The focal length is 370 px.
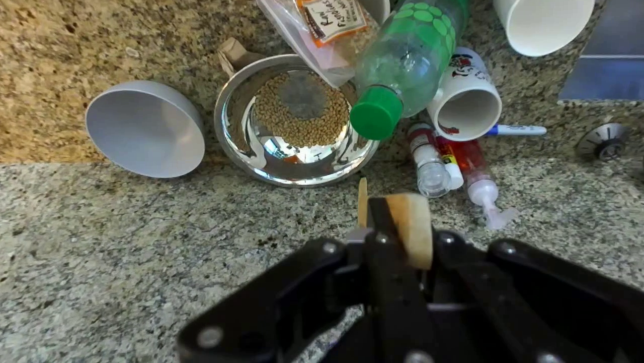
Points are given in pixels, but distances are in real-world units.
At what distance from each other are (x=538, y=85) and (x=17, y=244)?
84.1cm

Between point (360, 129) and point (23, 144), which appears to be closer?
point (360, 129)

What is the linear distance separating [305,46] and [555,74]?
1.380ft

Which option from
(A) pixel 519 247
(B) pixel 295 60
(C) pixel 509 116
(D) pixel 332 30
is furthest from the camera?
(C) pixel 509 116

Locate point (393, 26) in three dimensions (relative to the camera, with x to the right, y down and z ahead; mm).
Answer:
(69, -156, 370)

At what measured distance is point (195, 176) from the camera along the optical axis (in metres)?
0.657

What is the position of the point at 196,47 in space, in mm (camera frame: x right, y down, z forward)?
(-182, -192, 525)

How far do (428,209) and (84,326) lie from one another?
0.512 m

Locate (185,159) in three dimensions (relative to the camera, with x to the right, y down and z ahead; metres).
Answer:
(-0.233, -0.038, 0.619)

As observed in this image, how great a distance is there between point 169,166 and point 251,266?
0.757 feet

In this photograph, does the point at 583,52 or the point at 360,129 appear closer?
the point at 360,129

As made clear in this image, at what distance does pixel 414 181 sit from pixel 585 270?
1.821 feet

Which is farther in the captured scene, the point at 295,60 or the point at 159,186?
the point at 159,186

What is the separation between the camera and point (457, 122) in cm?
53.5

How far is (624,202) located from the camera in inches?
24.23

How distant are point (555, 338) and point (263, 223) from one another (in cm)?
53.3

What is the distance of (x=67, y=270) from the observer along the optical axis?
0.531 metres

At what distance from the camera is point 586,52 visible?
0.553m

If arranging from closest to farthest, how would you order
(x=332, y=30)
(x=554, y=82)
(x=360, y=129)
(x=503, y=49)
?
(x=360, y=129) → (x=332, y=30) → (x=503, y=49) → (x=554, y=82)

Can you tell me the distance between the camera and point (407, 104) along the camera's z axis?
34.8 centimetres

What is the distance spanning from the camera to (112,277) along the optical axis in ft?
1.714

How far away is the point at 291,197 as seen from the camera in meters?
0.623

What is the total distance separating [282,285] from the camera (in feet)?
0.333
